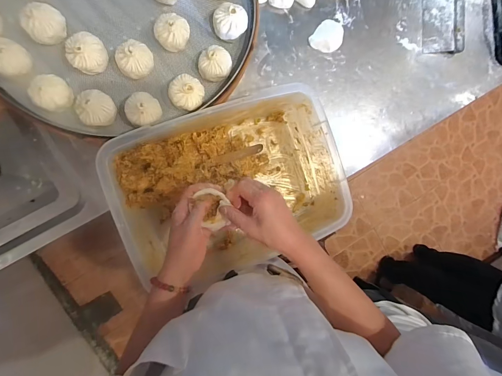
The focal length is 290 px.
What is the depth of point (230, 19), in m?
0.510
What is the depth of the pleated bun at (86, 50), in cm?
49.4
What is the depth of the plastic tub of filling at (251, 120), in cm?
56.9
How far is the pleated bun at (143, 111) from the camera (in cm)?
51.4
